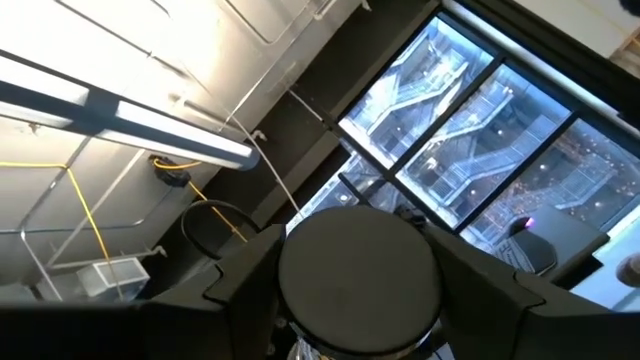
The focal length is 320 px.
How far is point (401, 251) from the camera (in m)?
0.092
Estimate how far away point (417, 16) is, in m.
2.921
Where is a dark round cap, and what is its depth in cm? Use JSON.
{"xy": [358, 275], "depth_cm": 8.7}
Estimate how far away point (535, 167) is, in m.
2.881
